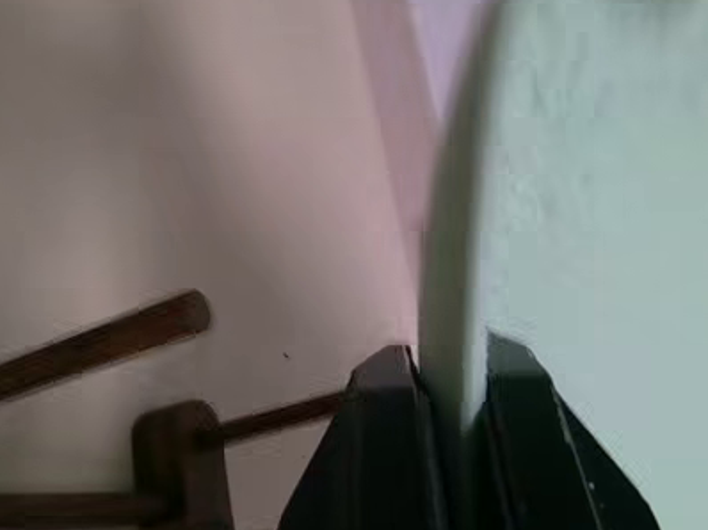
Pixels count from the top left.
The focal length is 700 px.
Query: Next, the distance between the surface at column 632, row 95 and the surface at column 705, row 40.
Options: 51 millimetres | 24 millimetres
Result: 24 millimetres
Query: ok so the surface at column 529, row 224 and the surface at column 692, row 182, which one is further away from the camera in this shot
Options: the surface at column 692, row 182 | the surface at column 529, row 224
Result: the surface at column 692, row 182
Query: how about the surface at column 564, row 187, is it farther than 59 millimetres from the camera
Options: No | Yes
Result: Yes
